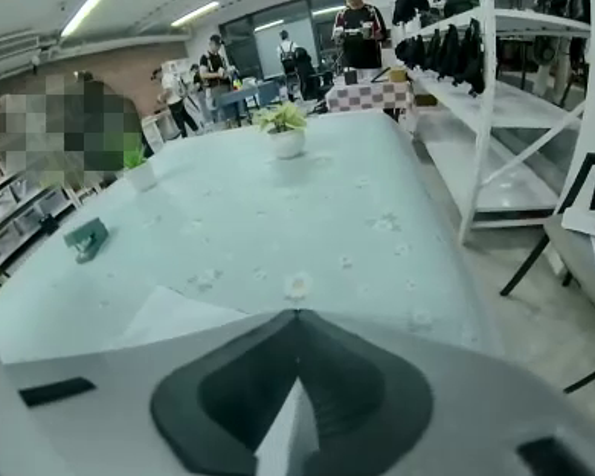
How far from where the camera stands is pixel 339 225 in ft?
0.656

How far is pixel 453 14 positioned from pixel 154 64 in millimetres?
5798

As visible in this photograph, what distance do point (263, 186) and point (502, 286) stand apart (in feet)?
3.652

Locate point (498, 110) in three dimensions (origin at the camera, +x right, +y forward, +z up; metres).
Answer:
(0.896, 0.715, 0.521)

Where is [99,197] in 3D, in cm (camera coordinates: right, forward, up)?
(-46.5, 43.7, 7.7)

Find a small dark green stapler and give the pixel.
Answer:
(84,238)

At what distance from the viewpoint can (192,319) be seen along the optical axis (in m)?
0.157

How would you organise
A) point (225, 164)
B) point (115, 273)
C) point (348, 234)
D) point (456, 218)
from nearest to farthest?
point (348, 234)
point (115, 273)
point (225, 164)
point (456, 218)

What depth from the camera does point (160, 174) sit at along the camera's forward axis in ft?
1.425

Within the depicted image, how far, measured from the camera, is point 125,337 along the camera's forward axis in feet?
0.498

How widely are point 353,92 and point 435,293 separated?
6.107 ft

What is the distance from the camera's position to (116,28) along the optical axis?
2737mm

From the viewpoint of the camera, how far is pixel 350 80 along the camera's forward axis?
5.541 feet

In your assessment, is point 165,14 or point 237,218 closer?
point 237,218

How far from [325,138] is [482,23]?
0.777 metres

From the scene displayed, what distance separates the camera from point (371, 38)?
167.5 centimetres

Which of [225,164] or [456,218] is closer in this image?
[225,164]

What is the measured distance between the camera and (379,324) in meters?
0.127
